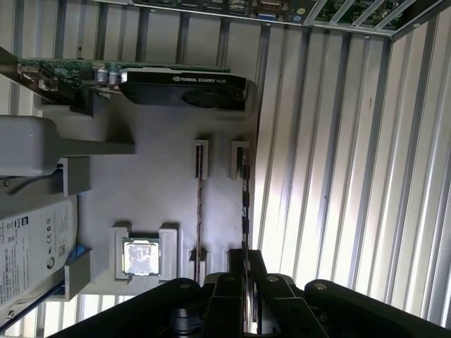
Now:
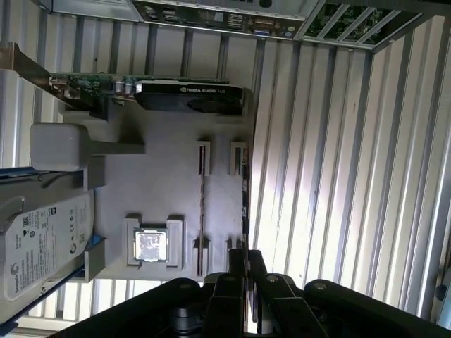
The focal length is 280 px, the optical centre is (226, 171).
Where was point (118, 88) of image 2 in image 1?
[100, 77]
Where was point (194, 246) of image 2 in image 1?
[191, 259]
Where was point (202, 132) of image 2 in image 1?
[199, 130]
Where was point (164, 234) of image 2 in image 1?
[156, 244]
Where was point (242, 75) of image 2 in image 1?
[244, 66]
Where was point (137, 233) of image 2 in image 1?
[126, 244]
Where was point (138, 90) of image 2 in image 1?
[123, 80]
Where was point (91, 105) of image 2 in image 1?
[73, 99]
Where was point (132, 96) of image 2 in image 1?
[117, 87]
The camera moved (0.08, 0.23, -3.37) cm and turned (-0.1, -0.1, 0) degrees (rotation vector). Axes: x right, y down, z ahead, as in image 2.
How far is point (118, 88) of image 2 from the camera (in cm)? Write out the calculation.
Match in image 1: (100, 77)
Lens distortion: small
Without the rotation = (100, 77) rotated by (0.1, 0.1, 0) degrees = (101, 77)
Disparity in x = 101 - 118 = -17 px
Pixels from centre = 101 - 226 = -125 px
Depth = (focal length * move right - pixels from centre * move ahead) / disparity = (280 * 0.08 - (-125) * (-3.37)) / (-17) = (22.4 - 421.25) / (-17) = -398.85 / (-17) = 23.5 cm
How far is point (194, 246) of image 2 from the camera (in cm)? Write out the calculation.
Match in image 1: (191, 259)
Lens distortion: small
Without the rotation = (191, 259) rotated by (0.1, 0.1, 0) degrees = (192, 258)
Disparity in y = 258 - 246 = 12 px
Pixels from centre = 258 - 171 = 87 px
Depth = (focal length * move down - pixels from centre * move ahead) / disparity = (280 * 0.23 - 87 * (-3.37)) / 12 = (64.4 - (-293.19)) / 12 = 357.59 / 12 = 29.8 cm
